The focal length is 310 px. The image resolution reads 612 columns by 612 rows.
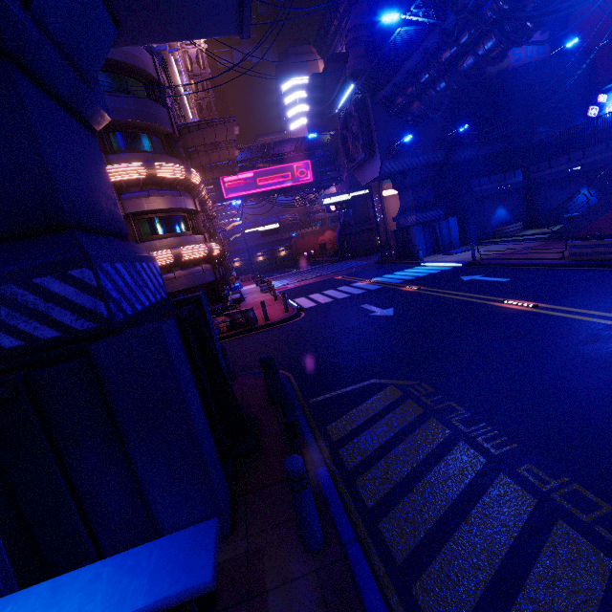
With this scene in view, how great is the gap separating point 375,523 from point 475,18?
20.3 m

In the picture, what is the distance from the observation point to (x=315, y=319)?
14109mm

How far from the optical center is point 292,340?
38.4ft

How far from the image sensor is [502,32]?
1467 cm

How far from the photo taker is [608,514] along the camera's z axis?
3170 millimetres

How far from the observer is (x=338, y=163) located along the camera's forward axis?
4422 centimetres

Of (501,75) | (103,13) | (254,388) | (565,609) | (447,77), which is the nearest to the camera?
(565,609)

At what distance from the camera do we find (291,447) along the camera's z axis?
514 centimetres

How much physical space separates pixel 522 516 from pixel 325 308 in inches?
508

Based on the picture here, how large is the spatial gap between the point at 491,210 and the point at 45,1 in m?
30.2

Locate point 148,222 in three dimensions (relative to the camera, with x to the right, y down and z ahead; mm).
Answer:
(-9133, -4858, 17766)

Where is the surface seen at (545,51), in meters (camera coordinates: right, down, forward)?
(21.71, -23.10, 27.73)

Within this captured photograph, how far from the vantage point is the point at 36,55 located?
147 inches

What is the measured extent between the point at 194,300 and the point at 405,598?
5.66 meters

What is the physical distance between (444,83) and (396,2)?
14.5 meters

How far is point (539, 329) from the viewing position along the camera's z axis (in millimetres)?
7770

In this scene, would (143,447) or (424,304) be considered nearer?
(143,447)

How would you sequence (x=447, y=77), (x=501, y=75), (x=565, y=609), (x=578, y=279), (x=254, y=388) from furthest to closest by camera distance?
(x=501, y=75)
(x=447, y=77)
(x=578, y=279)
(x=254, y=388)
(x=565, y=609)

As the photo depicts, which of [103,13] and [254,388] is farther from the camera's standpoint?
[254,388]

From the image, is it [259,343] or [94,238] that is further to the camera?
[259,343]

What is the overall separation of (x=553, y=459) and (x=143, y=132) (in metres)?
21.9

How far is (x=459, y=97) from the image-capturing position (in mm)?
24844

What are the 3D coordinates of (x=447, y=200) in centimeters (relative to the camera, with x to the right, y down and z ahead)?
(1257, -942, 2727)
